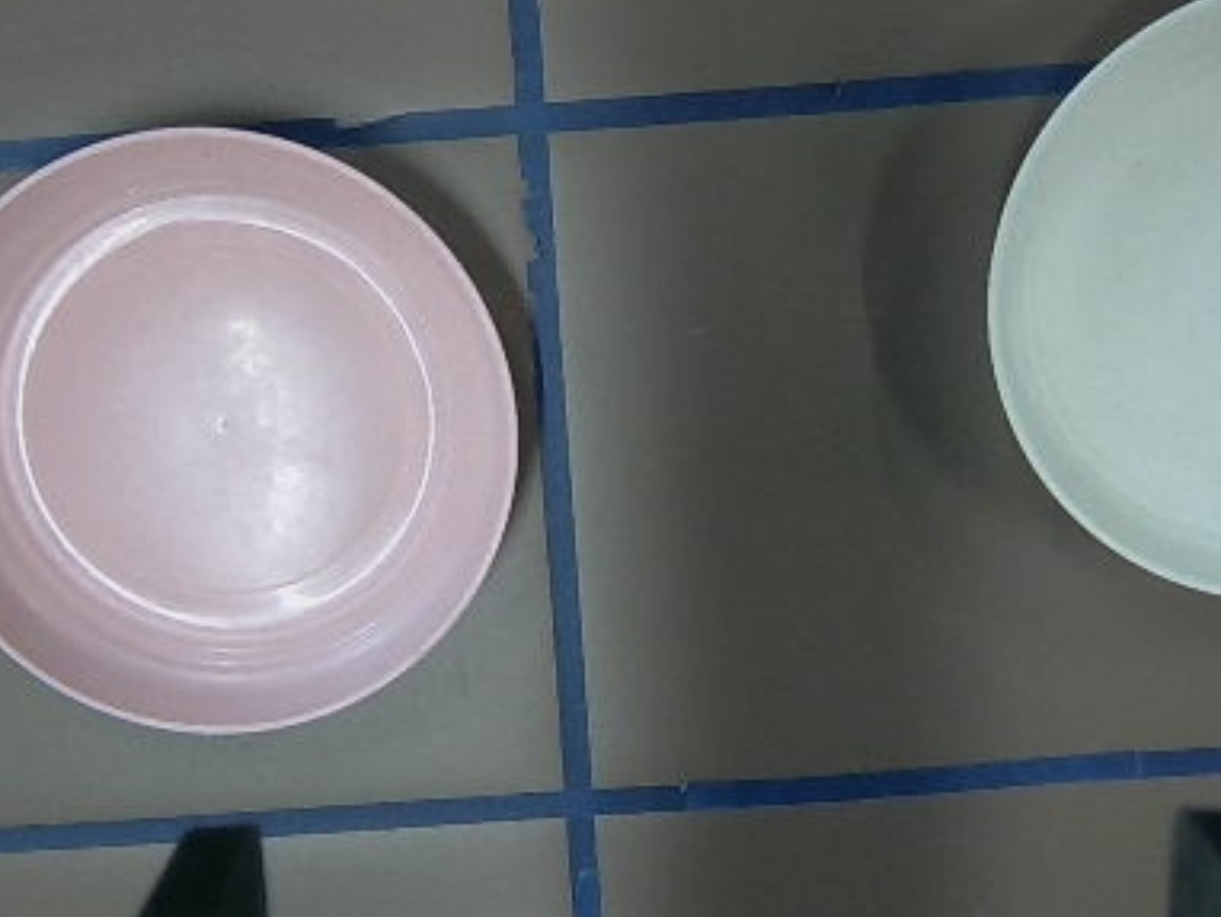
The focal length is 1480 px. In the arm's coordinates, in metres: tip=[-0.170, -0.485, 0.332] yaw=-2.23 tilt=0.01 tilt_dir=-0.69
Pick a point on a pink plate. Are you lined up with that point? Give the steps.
Pink plate: pixel (212, 394)
Going straight down, the gripper lands at: (638, 388)
Gap right in the picture ~ -0.145 m
Gap up in the picture ~ 0.001 m
Picture right, in the arm's axes = (cos(yaw), sin(yaw)) = (cos(-2.23), sin(-2.23)) = (-0.612, -0.790)
Picture up, in the arm's axes = (-sin(yaw), cos(yaw)) = (0.790, -0.612)
Move = gap right * picture right + gap up * picture up = -0.145 * (-0.612, -0.790) + 0.001 * (0.790, -0.612) = (0.090, 0.114) m
Goal = tip + move = (-0.170, -0.485) + (0.090, 0.114) = (-0.080, -0.371) m
Length of the move = sqrt(0.090**2 + 0.114**2) = 0.145 m
Lined up (within 0.02 m)? 0.145 >= 0.02, so no
